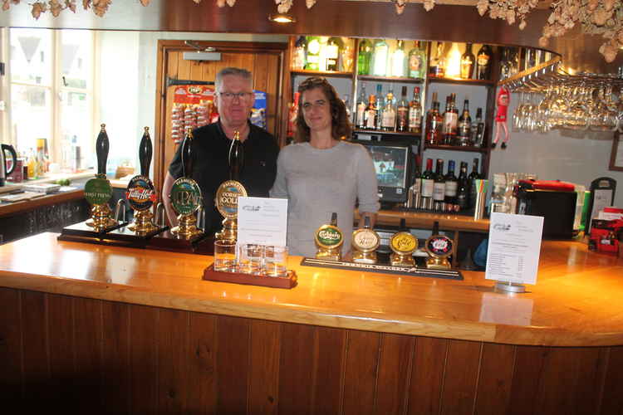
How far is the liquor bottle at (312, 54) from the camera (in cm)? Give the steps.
Edge pixels: (314, 37), (312, 70)
Actual size ≈ 27.2 cm
Size in the image = √((314 - 312)² + (70 - 37)²) = 33 px
Focal length ≈ 500 px
Distance = focal length · actual size / size in the image = 500 · 27.2 / 33 = 412.1 cm
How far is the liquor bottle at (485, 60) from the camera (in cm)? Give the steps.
Edge pixels: (485, 44), (482, 80)
Actual size ≈ 28.6 cm
Size in the image = √((485 - 482)² + (80 - 44)²) = 36 px
Distance = focal length · actual size / size in the image = 500 · 28.6 / 36 = 397.2 cm
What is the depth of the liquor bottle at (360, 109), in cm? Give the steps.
Edge pixels: (363, 84), (358, 128)
Actual size ≈ 36.5 cm
Size in the image = √((363 - 358)² + (128 - 84)²) = 44 px
Distance = focal length · actual size / size in the image = 500 · 36.5 / 44 = 414.8 cm
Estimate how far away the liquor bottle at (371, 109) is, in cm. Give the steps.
Edge pixels: (372, 94), (369, 129)
Actual size ≈ 28.4 cm
Size in the image = √((372 - 369)² + (129 - 94)²) = 35 px
Distance = focal length · actual size / size in the image = 500 · 28.4 / 35 = 405.7 cm
